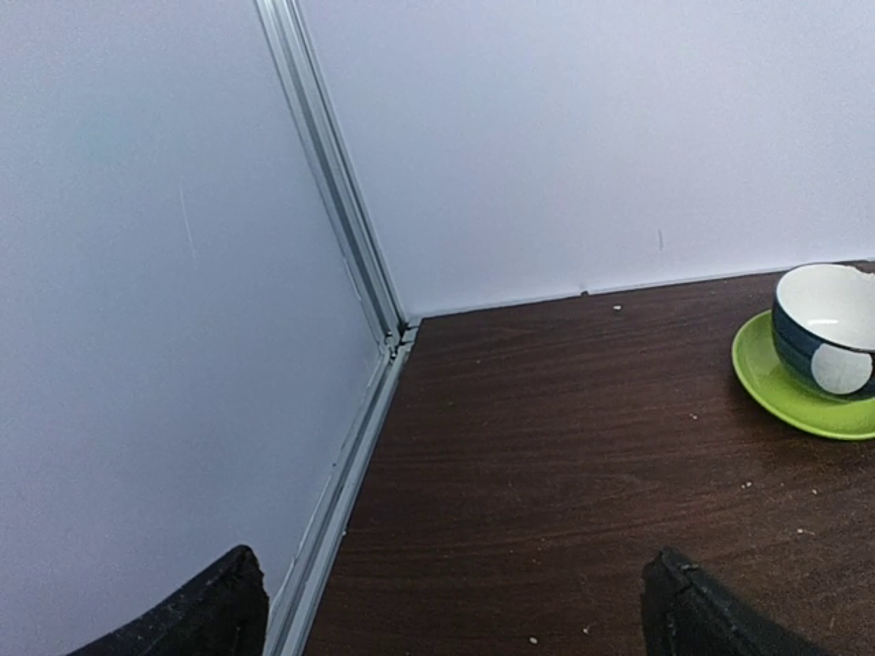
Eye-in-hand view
| lateral gap from the fingertips to the green saucer @ (837, 420) | Right 25.5 cm. |
| TCP approach offset of the green saucer @ (837, 420) | 12.4 cm. |
